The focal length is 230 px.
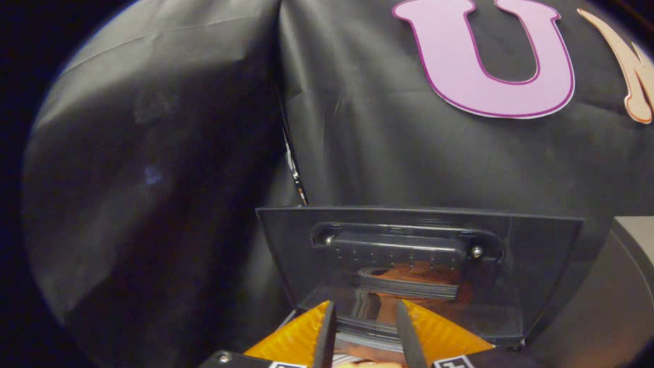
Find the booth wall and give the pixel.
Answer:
(155, 159)

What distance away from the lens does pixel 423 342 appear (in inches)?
2.94

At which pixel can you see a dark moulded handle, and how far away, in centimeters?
(404, 245), 18.6 centimeters

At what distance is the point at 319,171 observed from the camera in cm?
44.2

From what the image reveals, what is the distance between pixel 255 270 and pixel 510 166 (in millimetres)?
493

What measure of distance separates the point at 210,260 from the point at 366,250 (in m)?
0.262

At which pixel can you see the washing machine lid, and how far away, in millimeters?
(532, 259), 138 millimeters

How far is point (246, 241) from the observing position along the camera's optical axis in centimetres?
37.8

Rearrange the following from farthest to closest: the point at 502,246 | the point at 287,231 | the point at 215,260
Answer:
the point at 215,260, the point at 287,231, the point at 502,246

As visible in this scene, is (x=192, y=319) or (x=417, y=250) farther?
(x=192, y=319)

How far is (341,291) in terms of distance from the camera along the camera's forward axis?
0.264 meters

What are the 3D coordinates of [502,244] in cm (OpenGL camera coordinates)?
(14.9, -5.6, -15.2)

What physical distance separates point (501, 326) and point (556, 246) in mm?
148

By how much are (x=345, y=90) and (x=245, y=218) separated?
0.312 metres

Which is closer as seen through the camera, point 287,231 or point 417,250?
point 417,250

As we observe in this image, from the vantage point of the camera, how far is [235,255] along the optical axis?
0.360 metres

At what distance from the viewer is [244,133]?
35.9cm

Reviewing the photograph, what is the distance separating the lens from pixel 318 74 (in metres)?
0.388

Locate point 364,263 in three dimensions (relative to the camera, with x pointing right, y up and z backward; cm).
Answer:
(3.6, -9.3, -22.3)

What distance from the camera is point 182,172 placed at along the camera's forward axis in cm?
27.9
